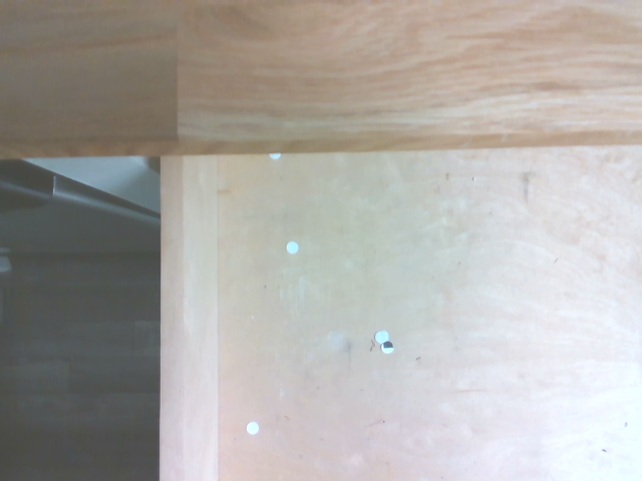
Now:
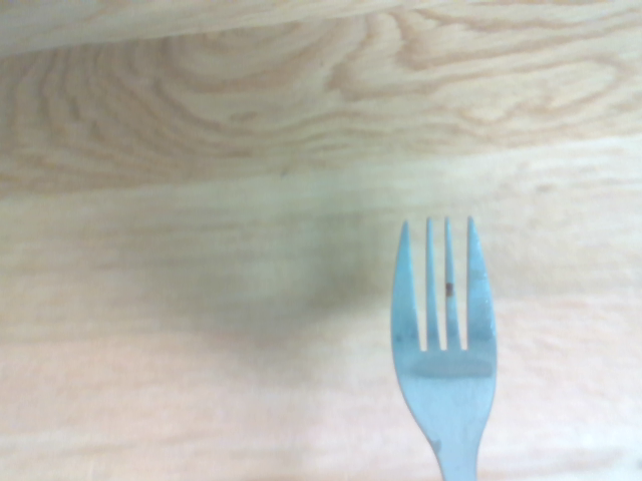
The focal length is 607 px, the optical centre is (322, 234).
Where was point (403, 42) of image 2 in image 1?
out of view
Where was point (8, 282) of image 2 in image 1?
out of view
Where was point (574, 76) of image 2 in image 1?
out of view
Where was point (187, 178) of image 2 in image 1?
out of view
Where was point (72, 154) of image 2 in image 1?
out of view
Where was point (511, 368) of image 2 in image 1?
out of view
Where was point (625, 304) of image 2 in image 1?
out of view
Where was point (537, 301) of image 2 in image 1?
out of view
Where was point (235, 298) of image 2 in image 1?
out of view
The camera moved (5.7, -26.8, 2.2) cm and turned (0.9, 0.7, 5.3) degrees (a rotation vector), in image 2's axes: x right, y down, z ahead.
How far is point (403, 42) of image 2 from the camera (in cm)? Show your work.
Same point in image 1: out of view, so can't triangulate
Depth: about 19.5 cm
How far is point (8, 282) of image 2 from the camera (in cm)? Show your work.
Same point in image 1: out of view, so can't triangulate
Depth: about 20.0 cm
